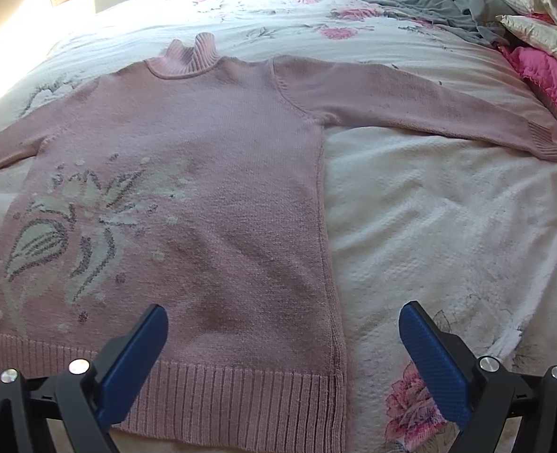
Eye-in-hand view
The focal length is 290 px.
I want to know how far the point at 182,381 is from the camera. Measure in m. Tell me briefly.

It's 0.218 metres away.

Is the point at 242,155 nearer to the point the photo was taken from than the point at 66,341?

Nope

Let me know the depth of the point at 344,386. Measure in m. Tell me briefly.

0.214 metres, roughly.

Can you measure the point at 66,341 to the point at 474,170, in m? Tell me briefly.

Close to 0.525 metres.

The point at 383,273 is how far from the point at 126,316, in m? Tell me briefly.

It's about 0.249 metres.

